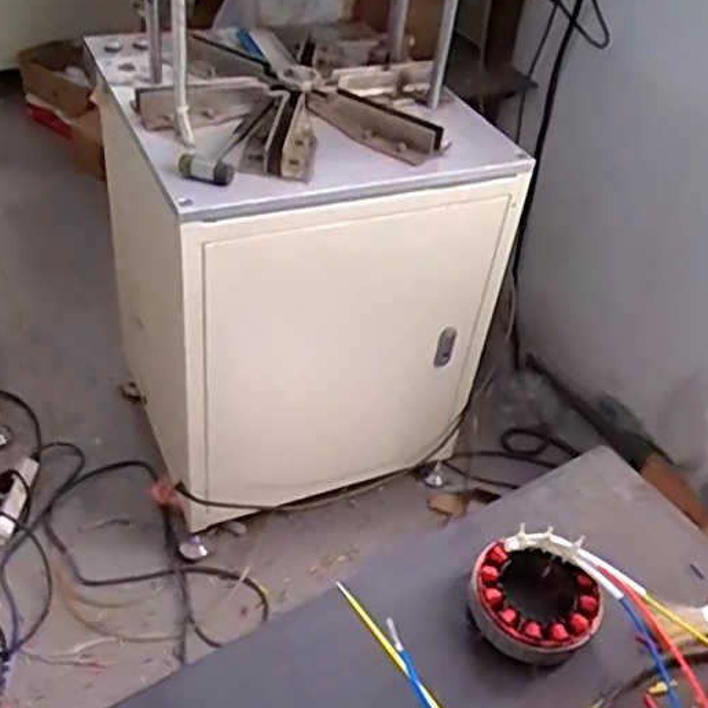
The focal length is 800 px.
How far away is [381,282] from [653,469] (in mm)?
554

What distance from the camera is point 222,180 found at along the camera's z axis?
1.031m

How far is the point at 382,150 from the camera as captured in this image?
1.166 meters

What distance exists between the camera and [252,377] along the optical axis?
126.8 cm

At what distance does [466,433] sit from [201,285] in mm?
780

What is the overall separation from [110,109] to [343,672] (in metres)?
0.960

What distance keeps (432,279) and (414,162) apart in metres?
0.210

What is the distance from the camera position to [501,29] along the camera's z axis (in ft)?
5.176

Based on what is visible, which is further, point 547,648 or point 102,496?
point 102,496

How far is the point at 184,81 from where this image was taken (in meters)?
1.100

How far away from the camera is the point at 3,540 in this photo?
1.471 meters

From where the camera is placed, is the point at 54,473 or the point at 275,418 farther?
the point at 54,473

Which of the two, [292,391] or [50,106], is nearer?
[292,391]

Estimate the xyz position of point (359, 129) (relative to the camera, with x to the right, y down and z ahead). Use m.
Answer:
(0.008, -0.349, 1.251)

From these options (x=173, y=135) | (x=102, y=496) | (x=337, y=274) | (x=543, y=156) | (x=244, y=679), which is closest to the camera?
(x=244, y=679)

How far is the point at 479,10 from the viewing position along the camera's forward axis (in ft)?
4.813

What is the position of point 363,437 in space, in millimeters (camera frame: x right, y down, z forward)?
(17, 151, 1446)

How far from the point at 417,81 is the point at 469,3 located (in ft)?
0.894

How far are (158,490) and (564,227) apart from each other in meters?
1.070

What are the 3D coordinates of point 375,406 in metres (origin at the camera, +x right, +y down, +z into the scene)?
(0.038, 0.092, 1.414)

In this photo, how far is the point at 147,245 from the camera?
4.592 ft

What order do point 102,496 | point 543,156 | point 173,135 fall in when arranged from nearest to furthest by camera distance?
point 173,135 → point 102,496 → point 543,156

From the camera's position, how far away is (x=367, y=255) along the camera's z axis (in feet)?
3.959
